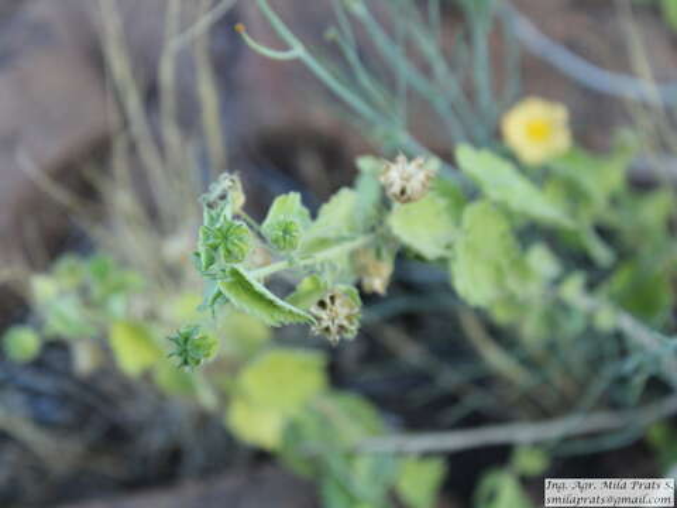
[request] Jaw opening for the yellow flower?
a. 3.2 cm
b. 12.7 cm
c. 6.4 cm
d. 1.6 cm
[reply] d.
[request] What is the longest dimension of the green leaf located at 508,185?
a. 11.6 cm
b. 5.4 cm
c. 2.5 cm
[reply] c.
